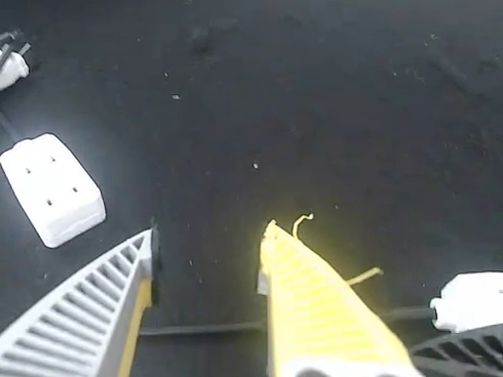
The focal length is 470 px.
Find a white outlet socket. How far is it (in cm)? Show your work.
Location: (51, 190)
Opposite edges: (20, 205), (83, 167)
Size in the image = √((83 − 20)² + (205 − 167)²) = 74 px
True size ≈ 3.2 cm
Depth = focal length × true size ÷ size in the image = 470 × 3.2 ÷ 74 = 20.3 cm
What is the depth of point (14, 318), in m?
0.189
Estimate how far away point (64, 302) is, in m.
0.093
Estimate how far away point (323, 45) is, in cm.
31.8
